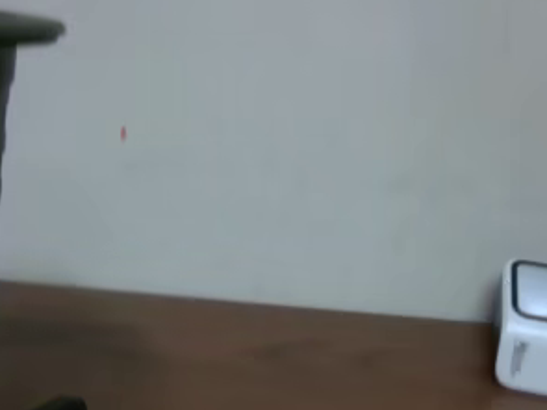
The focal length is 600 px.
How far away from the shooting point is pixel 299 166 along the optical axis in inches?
24.45

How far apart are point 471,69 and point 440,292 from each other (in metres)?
0.24

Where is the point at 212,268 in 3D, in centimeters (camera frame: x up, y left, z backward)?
(-6.7, 6.3, -66.2)

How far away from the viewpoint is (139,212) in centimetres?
65.5

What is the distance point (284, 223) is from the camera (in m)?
0.64

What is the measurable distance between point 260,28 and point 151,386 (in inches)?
13.30

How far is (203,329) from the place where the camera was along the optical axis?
1.972 ft

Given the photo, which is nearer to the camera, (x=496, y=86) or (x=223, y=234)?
(x=496, y=86)

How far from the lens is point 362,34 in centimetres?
57.9

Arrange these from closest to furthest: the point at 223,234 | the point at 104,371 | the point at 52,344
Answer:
the point at 104,371
the point at 52,344
the point at 223,234

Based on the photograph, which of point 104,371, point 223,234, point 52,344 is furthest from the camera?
point 223,234

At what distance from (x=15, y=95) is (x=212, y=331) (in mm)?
300

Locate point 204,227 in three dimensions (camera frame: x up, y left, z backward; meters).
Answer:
(-0.023, 0.069, -0.651)

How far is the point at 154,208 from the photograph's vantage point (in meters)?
0.65

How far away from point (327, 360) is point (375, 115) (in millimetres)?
243

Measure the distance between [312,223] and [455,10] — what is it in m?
0.26

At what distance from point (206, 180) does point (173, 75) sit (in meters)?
0.11

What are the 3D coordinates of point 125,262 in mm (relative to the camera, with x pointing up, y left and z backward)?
(-61, 153, -672)

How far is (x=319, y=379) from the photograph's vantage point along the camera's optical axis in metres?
0.53

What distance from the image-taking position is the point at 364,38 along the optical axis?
0.58 meters

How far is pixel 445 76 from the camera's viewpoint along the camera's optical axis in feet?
1.90

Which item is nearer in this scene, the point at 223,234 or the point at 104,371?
the point at 104,371

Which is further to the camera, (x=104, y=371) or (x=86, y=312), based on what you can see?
(x=86, y=312)
